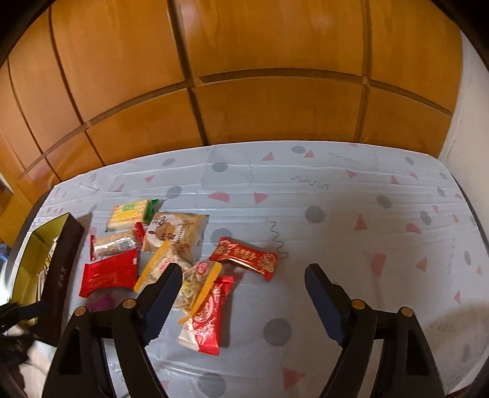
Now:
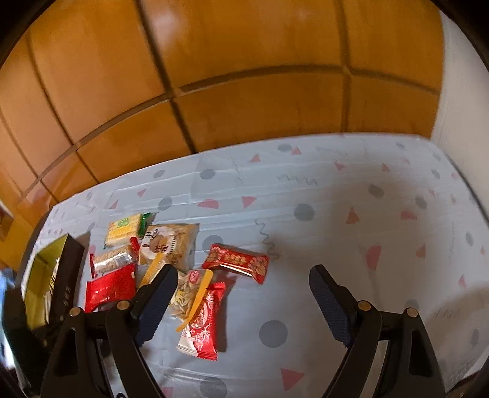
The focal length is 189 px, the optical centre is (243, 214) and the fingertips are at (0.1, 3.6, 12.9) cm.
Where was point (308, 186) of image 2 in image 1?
[320, 190]
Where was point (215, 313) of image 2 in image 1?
[220, 307]
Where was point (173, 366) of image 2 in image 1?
[171, 359]
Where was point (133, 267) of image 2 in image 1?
[136, 253]
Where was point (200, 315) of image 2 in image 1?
[205, 309]
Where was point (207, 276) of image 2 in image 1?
[215, 269]
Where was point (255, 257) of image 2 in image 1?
[265, 254]
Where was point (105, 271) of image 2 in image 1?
[105, 255]
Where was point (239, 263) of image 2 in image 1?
[249, 258]
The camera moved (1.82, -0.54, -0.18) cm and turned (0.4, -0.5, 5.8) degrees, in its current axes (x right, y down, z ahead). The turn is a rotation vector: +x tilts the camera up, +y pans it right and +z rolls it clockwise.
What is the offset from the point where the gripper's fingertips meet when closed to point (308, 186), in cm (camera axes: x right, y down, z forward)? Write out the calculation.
Match in image 1: (320, 190)
Lens distortion: too large to triangulate
Depth by eye ≈ 29.1 cm
Right of the camera ≈ 10.6 cm
Down from the camera ≈ -4.5 cm
From the fingertips = (right, down, depth) - fingertips = (10.6, -4.5, 29.1) - (0.1, 3.6, 12.9) = (10.5, -8.1, 16.2) cm
Would closing now pinch that exact spot? no
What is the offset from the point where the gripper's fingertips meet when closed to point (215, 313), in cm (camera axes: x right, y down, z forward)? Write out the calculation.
Match in image 1: (220, 307)
Lens distortion: too large to triangulate
Depth by eye ≈ 18.1 cm
Right of the camera ≈ -3.0 cm
Down from the camera ≈ 10.6 cm
From the fingertips = (right, down, depth) - fingertips = (-3.0, 10.6, 18.1) - (0.1, 3.6, 12.9) = (-3.1, 7.0, 5.2) cm
Would closing now pinch that exact spot? no
